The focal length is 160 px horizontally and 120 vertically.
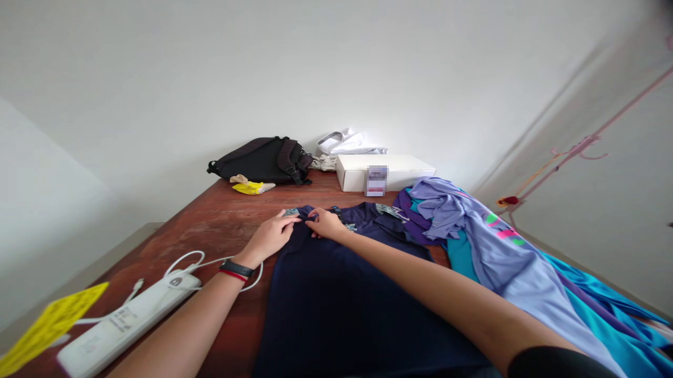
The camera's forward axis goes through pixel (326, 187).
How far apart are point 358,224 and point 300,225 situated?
0.162 metres

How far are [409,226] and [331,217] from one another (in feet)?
0.789

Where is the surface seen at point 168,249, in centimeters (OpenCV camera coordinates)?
(-39.6, 20.6, 40.6)

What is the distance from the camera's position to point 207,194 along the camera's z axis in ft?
2.092

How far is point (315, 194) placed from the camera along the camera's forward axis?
630 millimetres

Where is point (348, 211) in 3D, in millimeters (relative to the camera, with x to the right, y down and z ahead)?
(72, 106, 528)

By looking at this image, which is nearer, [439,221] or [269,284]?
[269,284]

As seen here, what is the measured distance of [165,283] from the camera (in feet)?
0.972

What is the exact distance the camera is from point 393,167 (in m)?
0.611

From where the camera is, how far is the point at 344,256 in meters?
0.366

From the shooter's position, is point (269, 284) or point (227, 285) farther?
point (269, 284)

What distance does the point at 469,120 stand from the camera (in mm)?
1104

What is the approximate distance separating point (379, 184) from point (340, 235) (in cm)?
31.8

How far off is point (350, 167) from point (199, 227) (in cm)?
53.2

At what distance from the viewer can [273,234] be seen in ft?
1.140

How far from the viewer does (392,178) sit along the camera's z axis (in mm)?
570

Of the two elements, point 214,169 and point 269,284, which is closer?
point 269,284

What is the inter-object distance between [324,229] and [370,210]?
212 mm

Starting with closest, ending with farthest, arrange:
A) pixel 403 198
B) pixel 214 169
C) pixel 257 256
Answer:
pixel 257 256, pixel 403 198, pixel 214 169

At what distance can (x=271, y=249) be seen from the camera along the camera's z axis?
33.4 centimetres

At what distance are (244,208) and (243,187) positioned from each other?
125 mm

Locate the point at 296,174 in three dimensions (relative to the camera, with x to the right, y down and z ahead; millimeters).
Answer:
(-115, -62, 632)

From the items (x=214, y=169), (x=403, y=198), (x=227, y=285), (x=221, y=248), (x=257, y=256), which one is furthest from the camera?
(x=214, y=169)
